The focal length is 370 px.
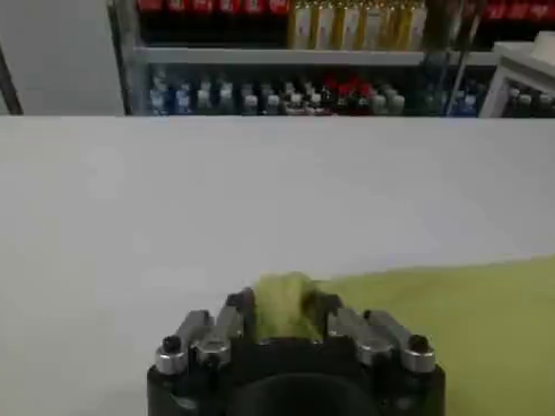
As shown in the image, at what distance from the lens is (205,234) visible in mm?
293

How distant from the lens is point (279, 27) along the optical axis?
1118 millimetres

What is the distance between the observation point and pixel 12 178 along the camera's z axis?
0.34 metres

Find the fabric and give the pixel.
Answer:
[280,305]

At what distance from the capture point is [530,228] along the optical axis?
32.7cm

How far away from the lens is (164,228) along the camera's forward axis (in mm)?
294

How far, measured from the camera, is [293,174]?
0.38 meters

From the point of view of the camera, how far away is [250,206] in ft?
1.07

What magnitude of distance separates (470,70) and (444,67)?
0.895ft

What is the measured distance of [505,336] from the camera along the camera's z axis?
22.4 centimetres

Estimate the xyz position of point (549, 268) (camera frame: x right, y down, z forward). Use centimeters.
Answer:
(19.4, 4.3, 27.2)

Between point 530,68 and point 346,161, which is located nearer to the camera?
point 346,161

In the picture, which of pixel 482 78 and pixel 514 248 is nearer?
pixel 514 248

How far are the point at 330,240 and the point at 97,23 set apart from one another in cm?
159.1

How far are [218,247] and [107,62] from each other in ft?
5.16

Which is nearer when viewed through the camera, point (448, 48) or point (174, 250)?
point (174, 250)

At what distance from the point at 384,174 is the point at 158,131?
0.26 metres

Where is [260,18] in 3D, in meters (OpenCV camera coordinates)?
(-0.051, -0.550, 1.086)
